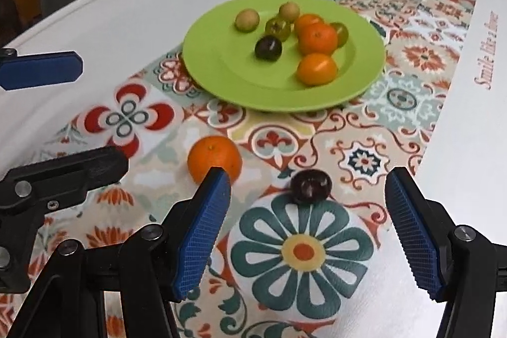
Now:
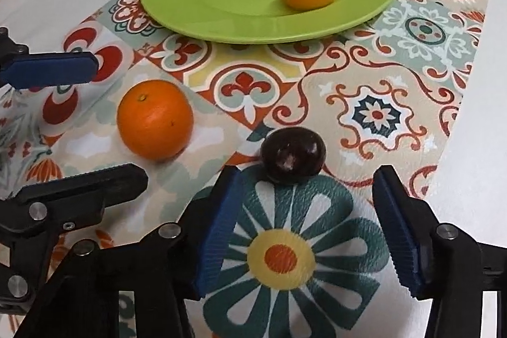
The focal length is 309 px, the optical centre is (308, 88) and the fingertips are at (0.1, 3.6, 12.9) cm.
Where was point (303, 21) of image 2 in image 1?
[313, 94]
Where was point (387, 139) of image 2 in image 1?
[371, 177]
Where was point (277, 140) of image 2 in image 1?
[301, 177]
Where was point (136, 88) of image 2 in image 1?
[203, 141]
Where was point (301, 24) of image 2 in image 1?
[312, 97]
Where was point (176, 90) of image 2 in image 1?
[231, 143]
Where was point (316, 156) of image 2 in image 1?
[326, 187]
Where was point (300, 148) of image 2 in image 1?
[316, 182]
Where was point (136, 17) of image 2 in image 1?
[180, 80]
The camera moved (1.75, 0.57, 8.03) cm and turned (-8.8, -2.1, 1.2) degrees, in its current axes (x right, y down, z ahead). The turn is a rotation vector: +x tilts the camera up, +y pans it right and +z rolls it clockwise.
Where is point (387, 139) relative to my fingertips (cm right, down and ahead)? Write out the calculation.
Same point in image 1: (371, 177)
Lens distortion: too large to triangulate
Depth by eye ≈ 15.8 cm
Right of the camera ≈ 4.2 cm
Down from the camera ≈ 2.7 cm
Offset = (right, down, depth) - fingertips = (4.2, 2.7, 15.8) - (0.1, 3.6, 12.9) = (4.1, -0.9, 2.9) cm
Between the fingers? no
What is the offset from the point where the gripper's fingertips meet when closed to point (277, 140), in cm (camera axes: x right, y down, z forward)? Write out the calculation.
Same point in image 1: (301, 177)
Lens distortion: small
With the camera's turn undone = (301, 177) rotated by (8.8, 2.1, -1.2) degrees = (314, 127)
Disparity in x = 314 - 277 = 37 px
Pixels from centre = 314 - 308 = 6 px
Depth = (focal length × move right - pixels from centre × move ahead) / disparity = (309 × 1.75 - 6 × 8.03) / 37 = (540.75 - 48.18) / 37 = 492.57 / 37 = 13.3 cm
Right of the camera = (x - centre x) × depth / focal length = (277 - 308) × 13.3 / 309 = -1.3 cm
Down from the camera = (y - centre y) × depth / focal length = (140 - 88) × 13.3 / 309 = 2.2 cm
Offset = (right, down, depth) - fingertips = (-1.3, 2.2, 13.3) - (0.1, 3.6, 12.9) = (-1.4, -1.4, 0.4) cm
Between the fingers? maybe
